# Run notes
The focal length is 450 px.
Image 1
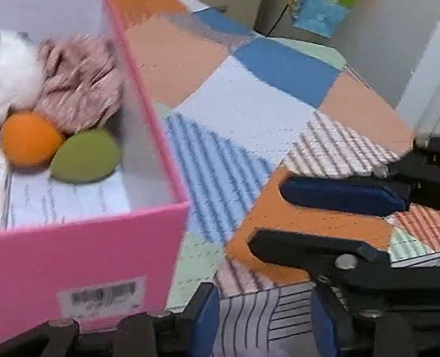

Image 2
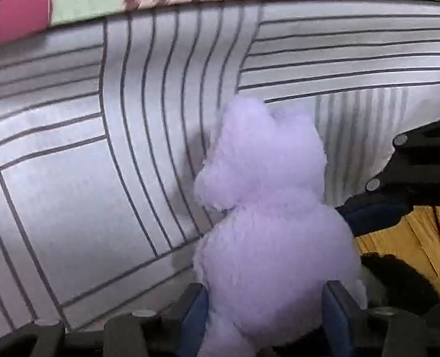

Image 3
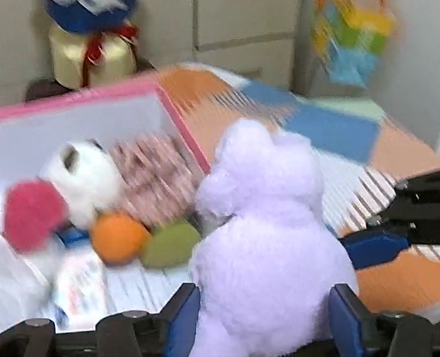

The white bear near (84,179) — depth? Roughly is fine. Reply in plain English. The photo places the white bear near (84,179) at a depth of 368 mm.
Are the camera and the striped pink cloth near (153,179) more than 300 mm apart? Yes
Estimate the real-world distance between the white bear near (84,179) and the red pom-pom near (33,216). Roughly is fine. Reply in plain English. From the white bear near (84,179) to the red pom-pom near (33,216) it is 57 mm.
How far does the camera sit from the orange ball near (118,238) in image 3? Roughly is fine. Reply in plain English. The distance from the camera to the orange ball near (118,238) in image 3 is 372 mm.
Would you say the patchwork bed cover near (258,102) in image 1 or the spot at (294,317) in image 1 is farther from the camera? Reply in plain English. Depth comparison of the patchwork bed cover near (258,102) in image 1 and the spot at (294,317) in image 1: the farther is the patchwork bed cover near (258,102) in image 1.
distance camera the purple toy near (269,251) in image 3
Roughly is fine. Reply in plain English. Seen from the camera, the purple toy near (269,251) in image 3 lies at a depth of 150 mm.
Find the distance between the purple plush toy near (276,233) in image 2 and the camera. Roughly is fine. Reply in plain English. As far as I can tell, the purple plush toy near (276,233) in image 2 is 164 mm from the camera.
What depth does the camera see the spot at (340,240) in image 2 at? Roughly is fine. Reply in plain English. Along the camera's viewing axis, the spot at (340,240) in image 2 is 173 mm out.
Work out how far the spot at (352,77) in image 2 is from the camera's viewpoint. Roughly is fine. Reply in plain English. The photo places the spot at (352,77) in image 2 at a depth of 247 mm.
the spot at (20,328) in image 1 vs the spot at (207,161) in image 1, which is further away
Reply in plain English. Comparing the spot at (207,161) in image 1 and the spot at (20,328) in image 1, the more distant object is the spot at (207,161) in image 1.
